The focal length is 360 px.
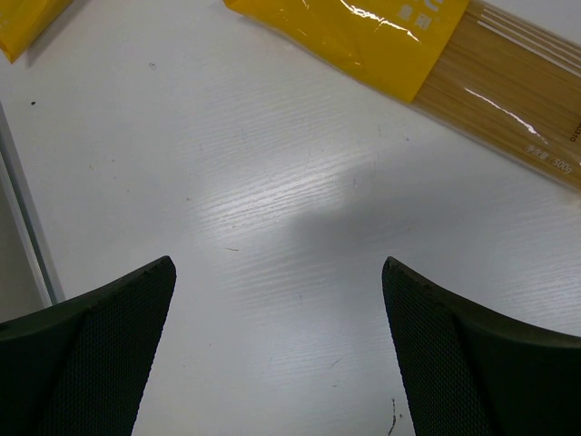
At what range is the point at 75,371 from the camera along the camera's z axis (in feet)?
0.264

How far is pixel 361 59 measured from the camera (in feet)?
0.810

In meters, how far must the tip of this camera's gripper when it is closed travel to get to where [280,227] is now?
0.144

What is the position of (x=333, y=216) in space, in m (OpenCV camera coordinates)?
(0.034, -0.004, 0.285)

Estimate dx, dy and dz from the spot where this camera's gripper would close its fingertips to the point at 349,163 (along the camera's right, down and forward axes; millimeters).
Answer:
(52, -62, 130)

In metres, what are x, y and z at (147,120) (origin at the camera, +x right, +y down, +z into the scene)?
(-0.122, -0.086, 0.303)

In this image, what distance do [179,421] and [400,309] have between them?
0.967 feet

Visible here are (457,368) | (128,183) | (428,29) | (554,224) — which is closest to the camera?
(457,368)

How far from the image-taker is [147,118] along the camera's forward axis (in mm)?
303

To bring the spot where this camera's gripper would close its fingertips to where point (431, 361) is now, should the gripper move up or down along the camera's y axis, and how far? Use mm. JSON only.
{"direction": "down", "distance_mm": 21}

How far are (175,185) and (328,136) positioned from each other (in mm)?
135

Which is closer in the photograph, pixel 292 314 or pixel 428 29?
pixel 428 29

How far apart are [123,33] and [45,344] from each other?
30.8 cm

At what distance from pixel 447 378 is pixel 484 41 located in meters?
0.229

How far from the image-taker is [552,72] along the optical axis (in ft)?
0.743

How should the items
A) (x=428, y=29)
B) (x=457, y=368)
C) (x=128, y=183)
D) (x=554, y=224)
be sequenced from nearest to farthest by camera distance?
(x=457, y=368) → (x=428, y=29) → (x=554, y=224) → (x=128, y=183)

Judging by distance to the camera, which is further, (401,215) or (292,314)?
(292,314)

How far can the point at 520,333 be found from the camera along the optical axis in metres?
0.071

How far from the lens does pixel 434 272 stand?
27.7cm

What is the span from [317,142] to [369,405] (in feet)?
0.727

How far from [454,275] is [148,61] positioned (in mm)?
304

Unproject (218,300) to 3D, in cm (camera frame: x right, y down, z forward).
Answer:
(-6.3, 6.8, 30.9)

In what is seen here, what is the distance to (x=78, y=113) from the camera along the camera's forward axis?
0.314 metres

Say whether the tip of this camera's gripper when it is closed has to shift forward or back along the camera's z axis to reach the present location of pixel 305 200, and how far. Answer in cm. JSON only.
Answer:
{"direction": "forward", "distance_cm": 13.8}

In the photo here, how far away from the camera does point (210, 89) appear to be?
291mm

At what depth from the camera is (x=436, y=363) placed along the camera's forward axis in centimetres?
9.1

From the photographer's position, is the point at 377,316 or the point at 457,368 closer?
the point at 457,368
